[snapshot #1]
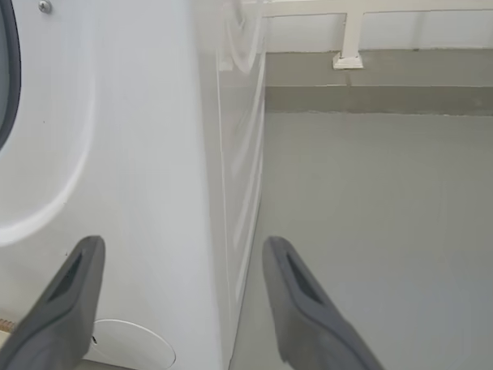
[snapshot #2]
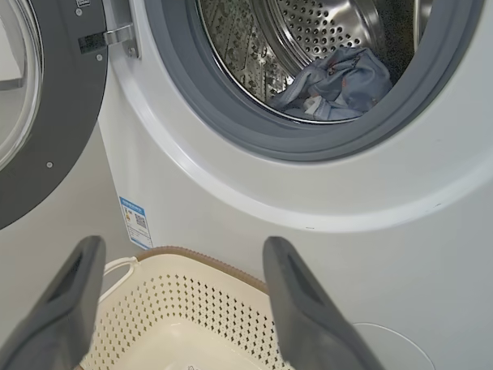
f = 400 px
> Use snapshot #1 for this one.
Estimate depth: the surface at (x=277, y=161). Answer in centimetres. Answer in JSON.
{"result_cm": 83.3}
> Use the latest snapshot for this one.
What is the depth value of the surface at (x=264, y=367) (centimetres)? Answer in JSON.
{"result_cm": 53.1}
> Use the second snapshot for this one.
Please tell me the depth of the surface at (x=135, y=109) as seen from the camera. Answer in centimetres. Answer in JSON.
{"result_cm": 50.6}
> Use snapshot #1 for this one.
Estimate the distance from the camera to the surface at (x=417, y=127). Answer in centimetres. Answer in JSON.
{"result_cm": 93.6}
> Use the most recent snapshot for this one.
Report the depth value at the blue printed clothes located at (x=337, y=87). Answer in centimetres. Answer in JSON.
{"result_cm": 55.3}
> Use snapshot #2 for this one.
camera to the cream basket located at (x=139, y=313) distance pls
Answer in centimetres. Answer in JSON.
{"result_cm": 55.7}
